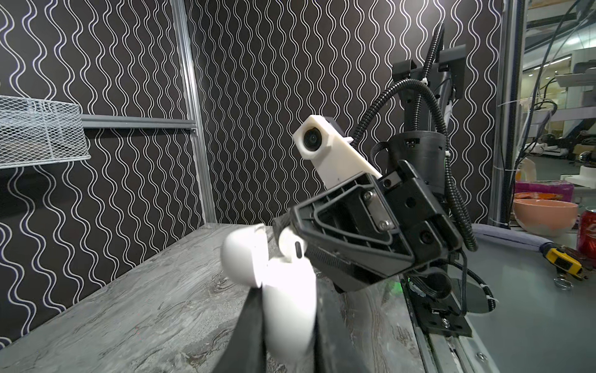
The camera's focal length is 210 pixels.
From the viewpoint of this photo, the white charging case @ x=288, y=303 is three inches away.
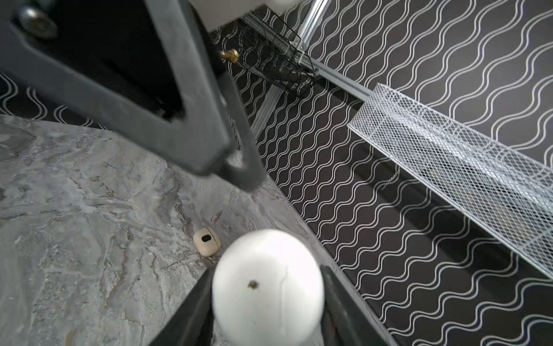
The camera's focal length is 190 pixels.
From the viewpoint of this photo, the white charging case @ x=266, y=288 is three inches away.
